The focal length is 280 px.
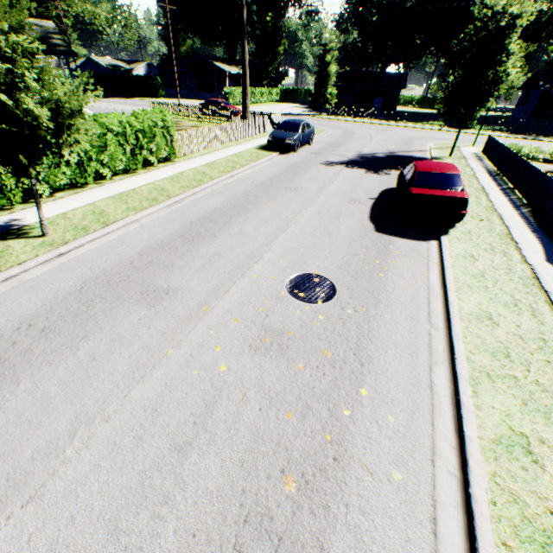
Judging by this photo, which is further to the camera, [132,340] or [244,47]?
[244,47]

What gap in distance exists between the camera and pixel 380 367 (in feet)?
15.0

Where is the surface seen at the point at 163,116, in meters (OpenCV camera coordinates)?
(-5.43, -7.72, 13.32)

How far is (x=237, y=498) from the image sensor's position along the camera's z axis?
3039 millimetres

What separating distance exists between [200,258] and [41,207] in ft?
13.9

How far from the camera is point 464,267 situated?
23.2 ft

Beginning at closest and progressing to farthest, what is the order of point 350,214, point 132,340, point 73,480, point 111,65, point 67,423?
point 73,480 < point 67,423 < point 132,340 < point 350,214 < point 111,65

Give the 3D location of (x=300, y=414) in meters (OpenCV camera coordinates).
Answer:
(0.33, 1.92, 3.85)

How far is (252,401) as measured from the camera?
3.96 m

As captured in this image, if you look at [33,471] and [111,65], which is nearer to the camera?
[33,471]

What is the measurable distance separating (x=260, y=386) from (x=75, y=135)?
24.1ft

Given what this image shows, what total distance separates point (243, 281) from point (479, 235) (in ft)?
25.1

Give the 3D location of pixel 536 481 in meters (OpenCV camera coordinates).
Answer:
(3.03, 2.40, 3.23)

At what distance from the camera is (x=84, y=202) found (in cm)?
927

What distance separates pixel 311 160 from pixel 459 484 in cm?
1608

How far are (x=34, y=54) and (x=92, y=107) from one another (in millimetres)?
35062

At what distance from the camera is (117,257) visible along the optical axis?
686 cm

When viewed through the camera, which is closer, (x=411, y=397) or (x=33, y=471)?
(x=33, y=471)

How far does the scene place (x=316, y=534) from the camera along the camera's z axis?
2838 millimetres

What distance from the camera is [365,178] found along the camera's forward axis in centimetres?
1374

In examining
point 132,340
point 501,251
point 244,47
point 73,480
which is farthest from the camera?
point 244,47

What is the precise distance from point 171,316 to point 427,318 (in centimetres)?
507

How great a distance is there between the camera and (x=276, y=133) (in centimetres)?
1744
